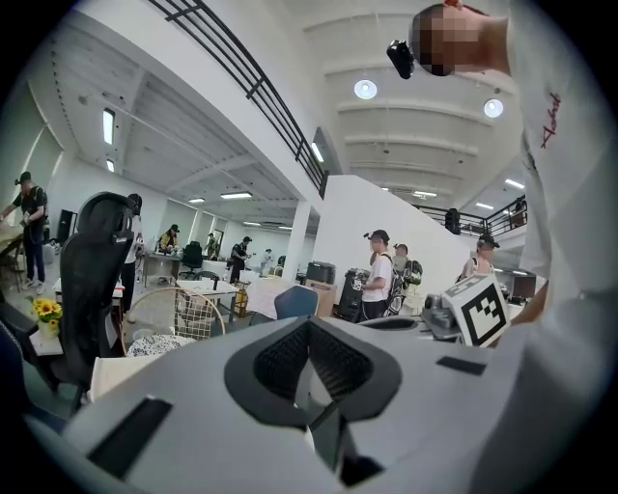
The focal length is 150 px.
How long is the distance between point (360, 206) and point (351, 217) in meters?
0.384

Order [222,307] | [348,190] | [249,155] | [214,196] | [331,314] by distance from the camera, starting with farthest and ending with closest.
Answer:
[214,196], [348,190], [331,314], [249,155], [222,307]

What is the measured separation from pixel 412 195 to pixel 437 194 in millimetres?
1364

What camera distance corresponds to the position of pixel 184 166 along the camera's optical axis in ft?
8.473

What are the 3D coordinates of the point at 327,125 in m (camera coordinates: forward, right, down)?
(3.623, 0.589, -3.598)

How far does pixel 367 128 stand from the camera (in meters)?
4.426

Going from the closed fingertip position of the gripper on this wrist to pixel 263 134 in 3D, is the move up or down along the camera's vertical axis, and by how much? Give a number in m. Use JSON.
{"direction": "up", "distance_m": 1.584}

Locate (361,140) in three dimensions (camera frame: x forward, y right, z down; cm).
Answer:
(483.2, 210.8, -417.1)

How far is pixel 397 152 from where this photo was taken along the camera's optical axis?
4.942 meters

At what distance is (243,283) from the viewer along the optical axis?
103.89 inches

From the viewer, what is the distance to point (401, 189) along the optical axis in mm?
6733

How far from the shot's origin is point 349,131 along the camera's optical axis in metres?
4.786

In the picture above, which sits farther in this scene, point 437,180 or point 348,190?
point 437,180

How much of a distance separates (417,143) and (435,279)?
4973 millimetres

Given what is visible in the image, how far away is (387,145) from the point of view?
15.536 ft

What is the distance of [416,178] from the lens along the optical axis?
19.166ft

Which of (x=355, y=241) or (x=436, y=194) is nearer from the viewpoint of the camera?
(x=355, y=241)

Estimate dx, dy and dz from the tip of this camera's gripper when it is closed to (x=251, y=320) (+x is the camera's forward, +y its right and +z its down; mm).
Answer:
(1753, -811, 1016)

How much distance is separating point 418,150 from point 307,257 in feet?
20.747

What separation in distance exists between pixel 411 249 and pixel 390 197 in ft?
4.642

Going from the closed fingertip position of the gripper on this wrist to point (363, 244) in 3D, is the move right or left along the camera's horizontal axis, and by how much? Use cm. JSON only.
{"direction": "right", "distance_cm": 134.2}

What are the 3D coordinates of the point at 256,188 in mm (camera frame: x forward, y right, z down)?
(3557, -1354, -1501)

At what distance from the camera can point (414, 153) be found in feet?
15.281

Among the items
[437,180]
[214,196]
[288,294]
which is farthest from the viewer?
[437,180]

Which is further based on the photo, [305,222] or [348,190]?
[348,190]

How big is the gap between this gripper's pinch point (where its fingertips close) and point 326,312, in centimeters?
285.7

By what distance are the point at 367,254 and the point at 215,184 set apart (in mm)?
4455
